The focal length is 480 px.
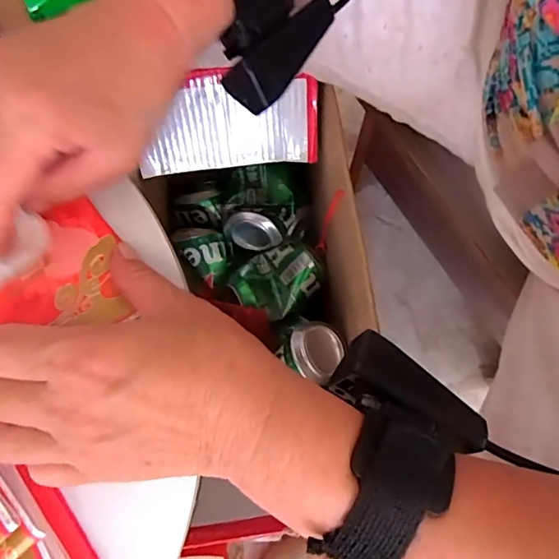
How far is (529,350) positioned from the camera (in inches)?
12.55

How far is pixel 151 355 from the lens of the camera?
0.593ft

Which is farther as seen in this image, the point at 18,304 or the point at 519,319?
the point at 519,319

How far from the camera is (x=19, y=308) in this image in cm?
23.6

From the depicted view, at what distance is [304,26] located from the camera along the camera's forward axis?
260mm

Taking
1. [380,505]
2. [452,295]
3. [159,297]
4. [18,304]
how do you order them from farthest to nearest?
[452,295] → [18,304] → [159,297] → [380,505]

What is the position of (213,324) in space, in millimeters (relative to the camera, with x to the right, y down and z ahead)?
(-27, 18, 192)

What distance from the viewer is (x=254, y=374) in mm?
183

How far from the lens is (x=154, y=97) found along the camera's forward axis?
0.703 feet

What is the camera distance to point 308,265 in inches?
20.59

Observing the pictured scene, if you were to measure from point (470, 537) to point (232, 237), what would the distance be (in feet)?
1.416

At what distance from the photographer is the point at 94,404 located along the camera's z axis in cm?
17.8

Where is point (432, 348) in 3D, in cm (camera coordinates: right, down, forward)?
(20.6, 9.2, 64.4)

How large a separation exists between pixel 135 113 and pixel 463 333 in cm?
55.1

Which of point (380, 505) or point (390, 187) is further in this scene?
point (390, 187)

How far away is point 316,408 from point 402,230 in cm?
53.2

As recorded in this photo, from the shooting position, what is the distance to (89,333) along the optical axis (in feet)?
0.597

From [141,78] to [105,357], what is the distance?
119 mm

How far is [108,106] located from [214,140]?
10.46 inches

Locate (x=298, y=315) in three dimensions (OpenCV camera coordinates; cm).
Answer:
(2.1, 4.0, 53.3)

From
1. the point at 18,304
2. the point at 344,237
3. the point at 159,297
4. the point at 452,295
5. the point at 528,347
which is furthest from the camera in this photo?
the point at 452,295

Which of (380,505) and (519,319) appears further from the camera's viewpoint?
(519,319)

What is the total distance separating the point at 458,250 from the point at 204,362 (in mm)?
376
